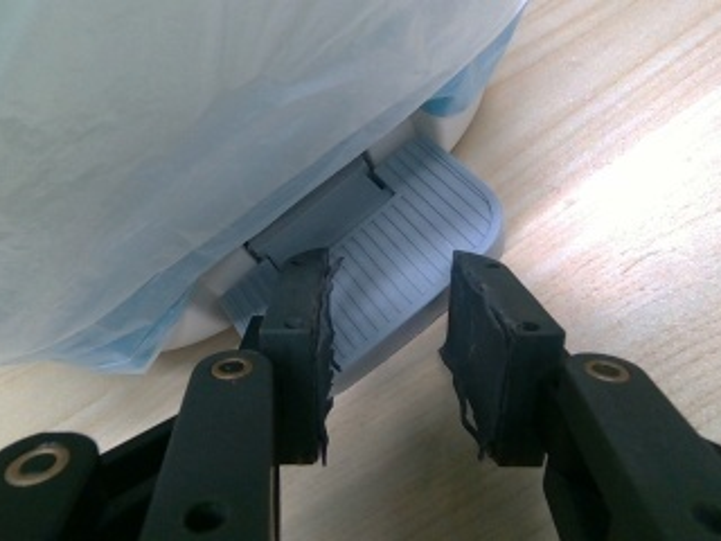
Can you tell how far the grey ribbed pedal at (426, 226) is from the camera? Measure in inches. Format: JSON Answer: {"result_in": 4.5}
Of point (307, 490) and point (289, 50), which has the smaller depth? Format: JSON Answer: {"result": "point (289, 50)"}
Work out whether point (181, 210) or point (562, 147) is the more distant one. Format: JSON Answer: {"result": "point (562, 147)"}
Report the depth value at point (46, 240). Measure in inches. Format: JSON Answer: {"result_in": 2.8}
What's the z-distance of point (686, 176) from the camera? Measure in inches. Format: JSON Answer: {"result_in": 4.3}
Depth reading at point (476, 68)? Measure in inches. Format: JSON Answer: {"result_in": 4.3}
